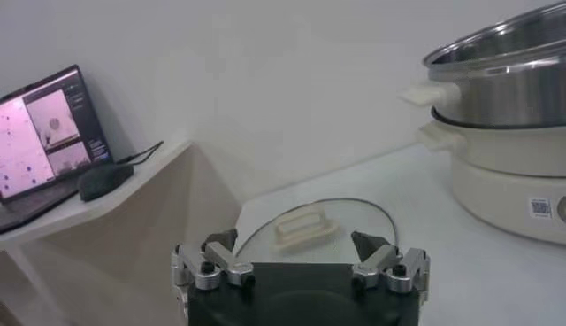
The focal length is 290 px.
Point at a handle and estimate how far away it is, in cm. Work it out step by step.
Location: (437, 94)
Edge pixels: (402, 92), (460, 95)
Size in the image = sqrt((460 - 402)^2 + (95 - 92)^2) = 58 px
True size: about 7.2 cm
Depth = focal length * true size / size in the image = 290 * 7.2 / 58 = 36.0 cm
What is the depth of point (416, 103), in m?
0.340
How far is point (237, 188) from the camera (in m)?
0.761
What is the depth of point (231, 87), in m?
0.677
